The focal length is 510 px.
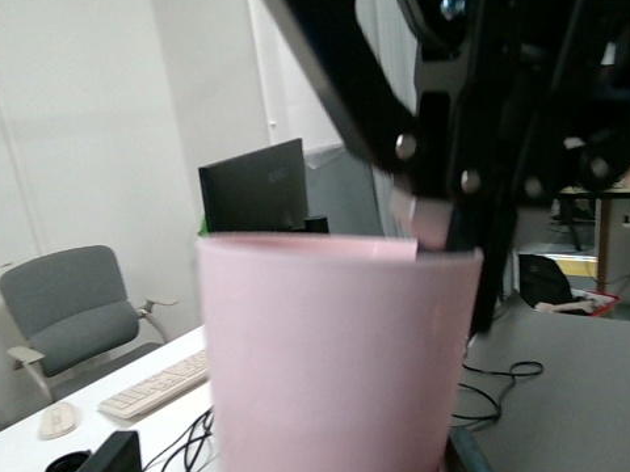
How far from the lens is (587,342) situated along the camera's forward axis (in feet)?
3.26

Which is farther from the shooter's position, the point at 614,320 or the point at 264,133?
the point at 264,133

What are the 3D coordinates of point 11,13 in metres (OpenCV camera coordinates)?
(-1.161, -0.848, 2.010)

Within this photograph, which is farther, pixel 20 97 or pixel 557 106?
pixel 20 97

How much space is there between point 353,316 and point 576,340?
41.87 inches

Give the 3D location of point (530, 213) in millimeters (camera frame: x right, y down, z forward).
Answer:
(57, -6, 133)

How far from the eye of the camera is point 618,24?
120 mm

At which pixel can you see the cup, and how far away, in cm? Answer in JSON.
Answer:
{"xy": [334, 382], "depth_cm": 10.3}

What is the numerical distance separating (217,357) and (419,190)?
65 mm

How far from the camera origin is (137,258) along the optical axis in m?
2.45

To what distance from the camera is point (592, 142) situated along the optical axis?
5.30 inches

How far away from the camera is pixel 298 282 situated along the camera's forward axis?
0.10 metres

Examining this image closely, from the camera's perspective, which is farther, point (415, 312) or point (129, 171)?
point (129, 171)

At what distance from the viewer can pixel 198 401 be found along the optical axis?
0.99 meters

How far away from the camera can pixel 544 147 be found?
0.418 feet

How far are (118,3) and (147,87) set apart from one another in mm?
370

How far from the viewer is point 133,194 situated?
2439mm

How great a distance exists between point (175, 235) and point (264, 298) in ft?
8.62
